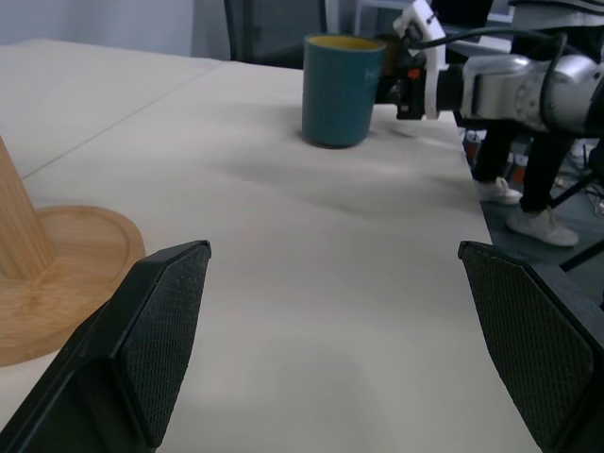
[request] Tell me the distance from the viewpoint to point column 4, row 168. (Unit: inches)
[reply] ~7.1in
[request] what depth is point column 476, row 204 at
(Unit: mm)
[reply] ~336mm
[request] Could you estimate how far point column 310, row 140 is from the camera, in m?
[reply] ~0.419m
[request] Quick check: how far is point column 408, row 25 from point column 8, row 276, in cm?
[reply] ~40.8cm
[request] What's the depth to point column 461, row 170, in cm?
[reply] ~38.8cm
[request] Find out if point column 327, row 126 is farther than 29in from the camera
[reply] no
